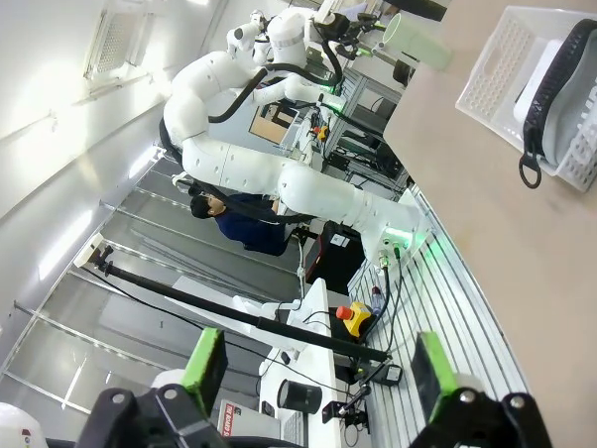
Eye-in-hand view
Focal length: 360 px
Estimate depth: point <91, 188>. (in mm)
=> 3658 millimeters
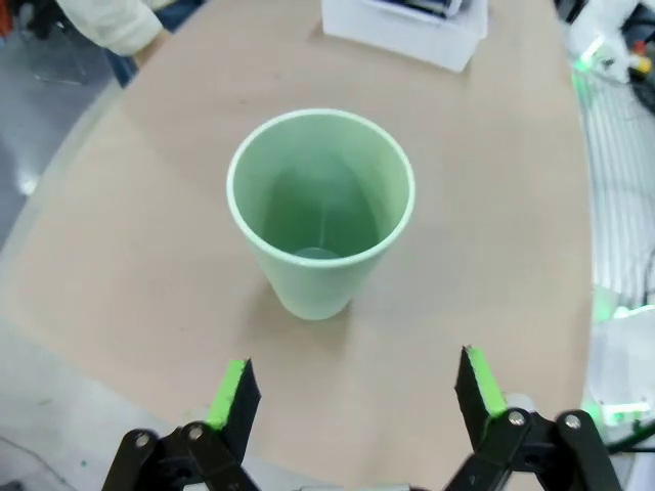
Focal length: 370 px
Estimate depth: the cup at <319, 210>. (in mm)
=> 278 millimeters
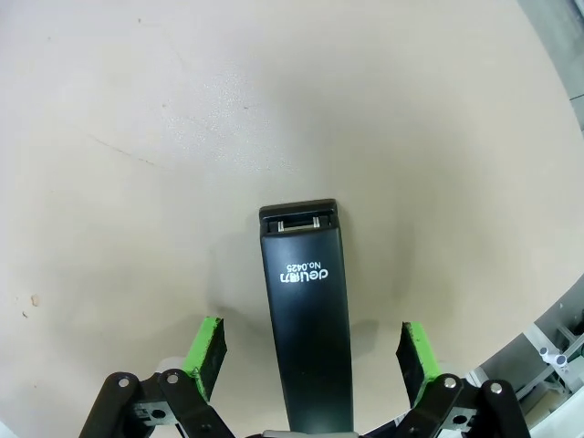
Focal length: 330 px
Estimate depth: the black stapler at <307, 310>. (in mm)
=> 108 millimeters
